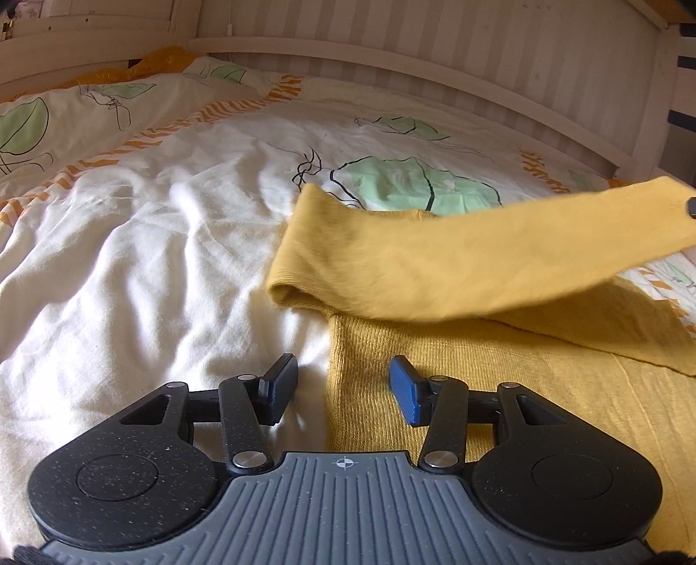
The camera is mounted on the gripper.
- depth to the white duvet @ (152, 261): 0.170 m
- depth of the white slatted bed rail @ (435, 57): 0.886 m
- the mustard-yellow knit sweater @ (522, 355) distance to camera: 0.166 m
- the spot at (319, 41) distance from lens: 0.879 m
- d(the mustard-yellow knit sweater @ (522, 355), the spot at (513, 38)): 1.232 m
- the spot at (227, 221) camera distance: 0.222 m
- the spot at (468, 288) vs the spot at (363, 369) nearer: the spot at (363, 369)
